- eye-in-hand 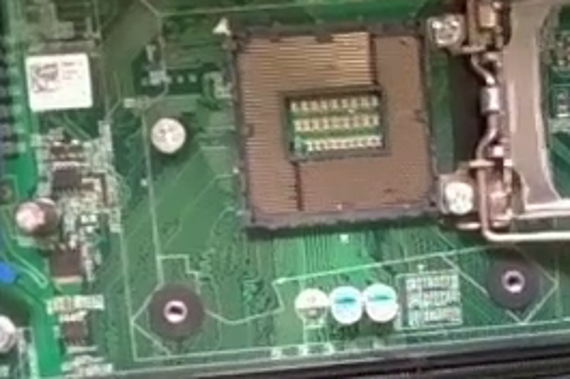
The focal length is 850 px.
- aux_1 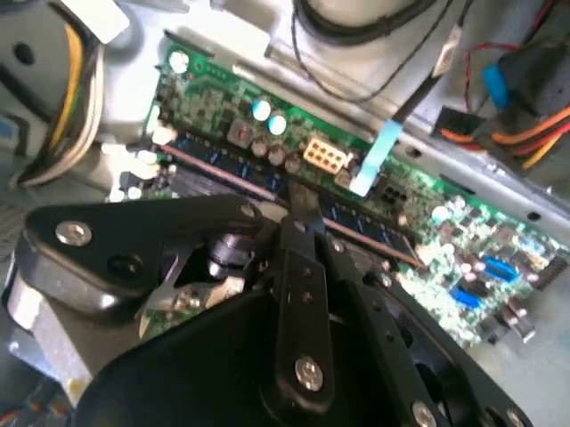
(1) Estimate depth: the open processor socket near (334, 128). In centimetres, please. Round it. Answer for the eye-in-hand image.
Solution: 18
